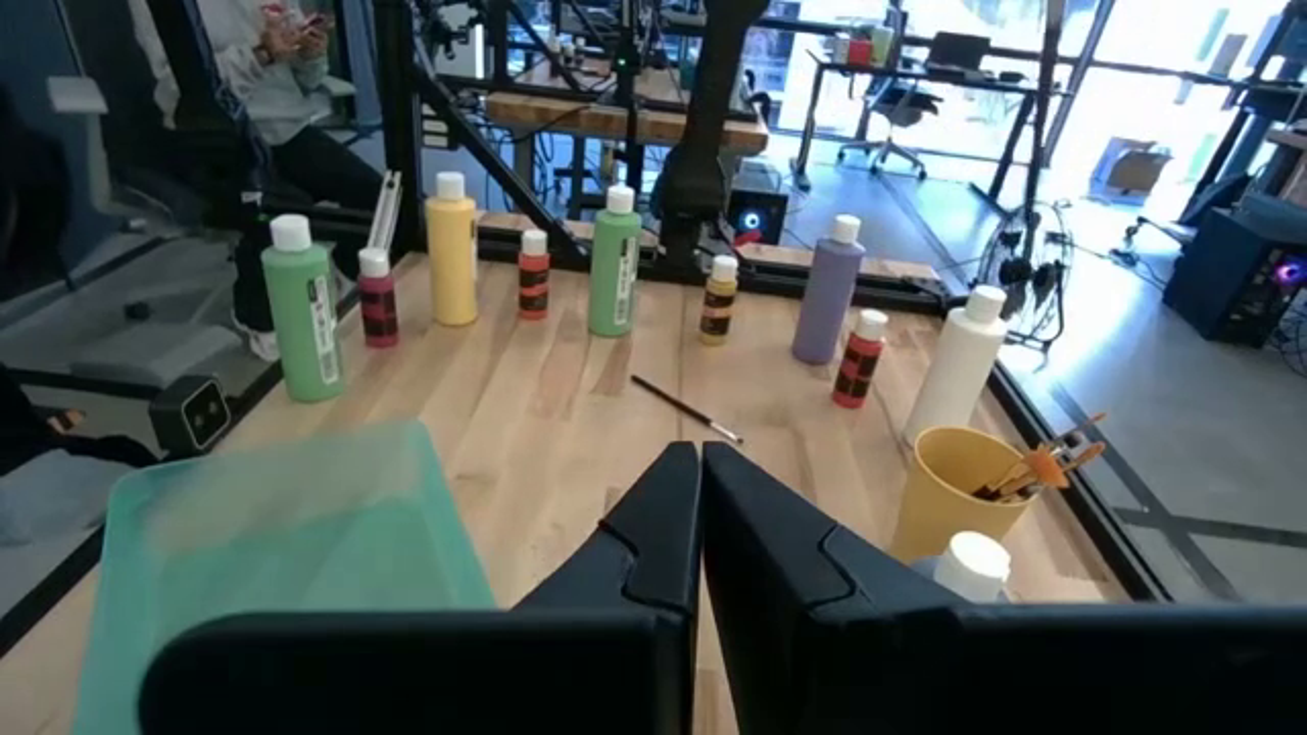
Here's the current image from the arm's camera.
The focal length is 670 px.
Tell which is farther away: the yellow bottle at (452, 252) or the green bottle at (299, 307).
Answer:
It would be the yellow bottle.
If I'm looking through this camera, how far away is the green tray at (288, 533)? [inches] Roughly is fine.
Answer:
It's 18 inches away.
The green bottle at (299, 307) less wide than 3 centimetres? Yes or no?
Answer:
No
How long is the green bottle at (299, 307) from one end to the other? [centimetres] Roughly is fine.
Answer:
Somewhere around 16 centimetres.
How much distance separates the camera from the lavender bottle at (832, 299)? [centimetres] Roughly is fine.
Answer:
Approximately 70 centimetres.
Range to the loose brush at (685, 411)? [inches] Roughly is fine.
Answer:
That's 25 inches.
